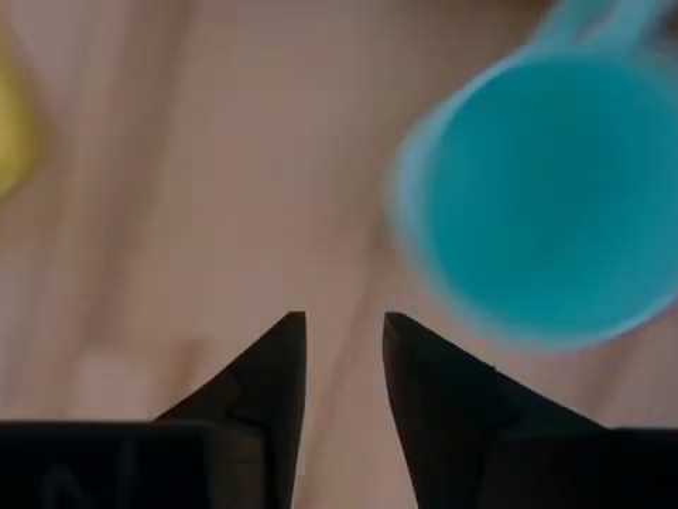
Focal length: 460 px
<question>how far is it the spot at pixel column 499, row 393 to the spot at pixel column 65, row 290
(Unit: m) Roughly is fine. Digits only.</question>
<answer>0.24</answer>
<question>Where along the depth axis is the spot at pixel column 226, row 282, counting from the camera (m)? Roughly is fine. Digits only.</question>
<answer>0.24</answer>
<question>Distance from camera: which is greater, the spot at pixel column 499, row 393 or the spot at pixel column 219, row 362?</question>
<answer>spot at pixel column 219, row 362</answer>
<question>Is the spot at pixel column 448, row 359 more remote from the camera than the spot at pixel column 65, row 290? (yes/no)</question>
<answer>No</answer>
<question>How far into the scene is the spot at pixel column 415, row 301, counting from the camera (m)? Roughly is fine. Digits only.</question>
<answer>0.24</answer>
